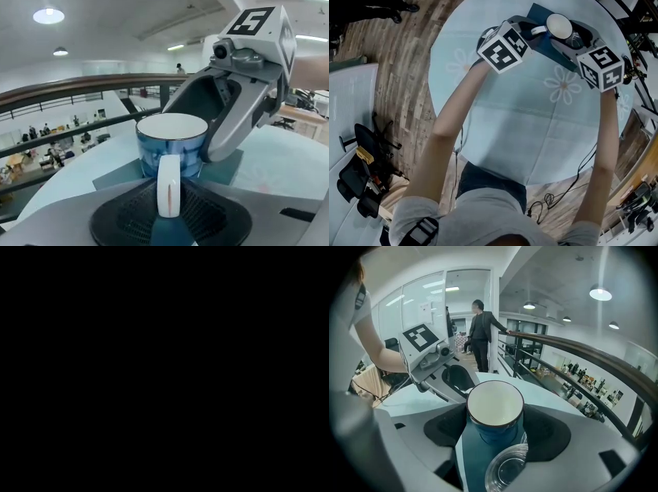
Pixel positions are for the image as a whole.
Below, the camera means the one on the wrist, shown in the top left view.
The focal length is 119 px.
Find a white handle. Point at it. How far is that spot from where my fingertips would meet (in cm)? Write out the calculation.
Where the fingertips would meet: at (174, 174), depth ~ 11.0 cm
White handle: at (168, 186), depth ~ 8.7 cm
Forward = object depth - fingertip depth = 8.7 - 11.0 = -2.3 cm
Right of the fingertips ~ -0.6 cm
Down from the fingertips ~ -0.1 cm
Distance = sqrt(forward**2 + right**2 + down**2) = sqrt((-2.3)**2 + (-0.6)**2 + (-0.1)**2) = 2.4 cm
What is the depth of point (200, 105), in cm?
18.2
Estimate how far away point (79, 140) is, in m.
5.248
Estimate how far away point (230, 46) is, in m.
0.121
